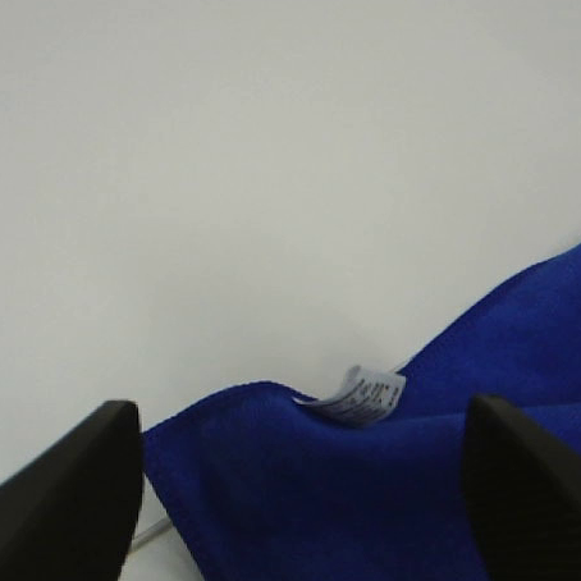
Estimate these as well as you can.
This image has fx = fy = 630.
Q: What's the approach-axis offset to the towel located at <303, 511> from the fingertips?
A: Approximately 6.0 centimetres
